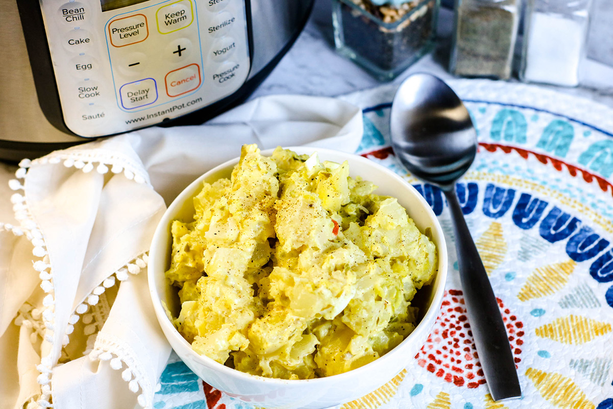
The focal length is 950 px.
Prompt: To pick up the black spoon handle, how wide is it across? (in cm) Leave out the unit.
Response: 1.4

